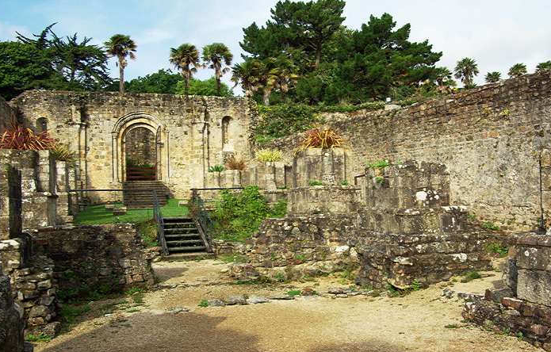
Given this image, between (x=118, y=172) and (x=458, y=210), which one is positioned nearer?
(x=458, y=210)

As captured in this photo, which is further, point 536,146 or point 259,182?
point 259,182

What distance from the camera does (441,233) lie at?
21.9 feet

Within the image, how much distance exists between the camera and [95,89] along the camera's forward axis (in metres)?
32.2

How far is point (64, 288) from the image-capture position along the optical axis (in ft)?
23.6

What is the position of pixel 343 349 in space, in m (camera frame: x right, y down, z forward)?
(0.63, 1.61, 4.40)

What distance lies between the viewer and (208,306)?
6510 millimetres

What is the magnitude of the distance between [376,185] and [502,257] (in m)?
2.93

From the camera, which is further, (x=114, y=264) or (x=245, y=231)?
(x=245, y=231)

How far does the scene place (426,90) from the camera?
88.7 ft

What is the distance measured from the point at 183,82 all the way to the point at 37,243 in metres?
36.9

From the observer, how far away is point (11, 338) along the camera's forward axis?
9.38ft

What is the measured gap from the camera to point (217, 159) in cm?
2307

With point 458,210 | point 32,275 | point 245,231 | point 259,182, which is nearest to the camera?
point 32,275

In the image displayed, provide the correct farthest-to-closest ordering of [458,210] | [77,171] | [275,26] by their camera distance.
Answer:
[275,26], [77,171], [458,210]

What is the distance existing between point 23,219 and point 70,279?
3.84 feet

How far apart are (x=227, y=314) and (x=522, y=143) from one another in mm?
7842

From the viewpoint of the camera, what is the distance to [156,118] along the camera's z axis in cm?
2310

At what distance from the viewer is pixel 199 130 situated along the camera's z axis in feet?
76.5

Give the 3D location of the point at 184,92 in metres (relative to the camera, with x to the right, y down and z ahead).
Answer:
(-7.82, -7.17, 40.40)

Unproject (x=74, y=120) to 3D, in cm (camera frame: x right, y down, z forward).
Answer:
(-923, -253, 2158)

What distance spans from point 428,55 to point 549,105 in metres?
20.8

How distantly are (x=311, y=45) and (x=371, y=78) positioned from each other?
37.4ft
